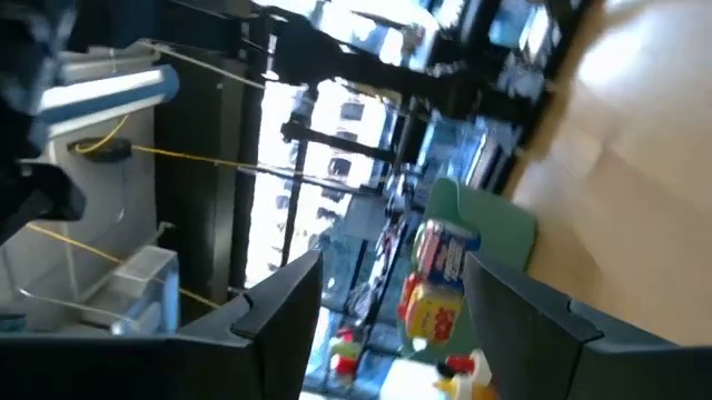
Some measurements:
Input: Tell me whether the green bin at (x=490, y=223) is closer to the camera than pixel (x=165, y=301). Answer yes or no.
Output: Yes
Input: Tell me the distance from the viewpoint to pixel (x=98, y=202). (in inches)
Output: Around 116.1 inches.
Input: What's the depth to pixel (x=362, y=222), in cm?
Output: Maybe 333.0 centimetres.
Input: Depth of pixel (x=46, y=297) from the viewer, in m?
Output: I'd say 2.596 metres.
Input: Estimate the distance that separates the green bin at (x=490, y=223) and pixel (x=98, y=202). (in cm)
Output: Roughly 340.0 centimetres.
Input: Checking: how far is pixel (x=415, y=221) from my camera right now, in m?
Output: Approximately 2.151 metres.
